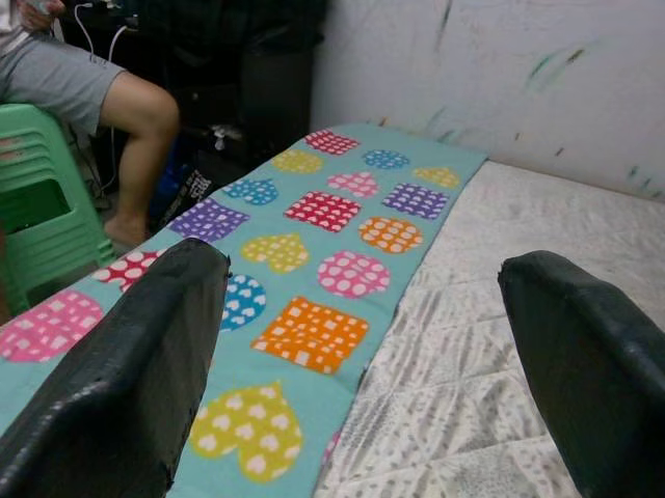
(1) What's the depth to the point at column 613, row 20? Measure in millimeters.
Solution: Around 989 mm.
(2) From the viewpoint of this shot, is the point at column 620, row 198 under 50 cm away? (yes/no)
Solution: No
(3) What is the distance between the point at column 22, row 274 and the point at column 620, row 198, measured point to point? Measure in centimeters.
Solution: 151.5 cm or so.
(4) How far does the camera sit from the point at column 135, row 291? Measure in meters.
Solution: It's roughly 0.071 m from the lens.
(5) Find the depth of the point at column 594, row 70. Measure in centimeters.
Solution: Roughly 104.8 cm from the viewpoint.
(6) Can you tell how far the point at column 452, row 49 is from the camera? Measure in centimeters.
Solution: It's roughly 117.1 cm from the lens.
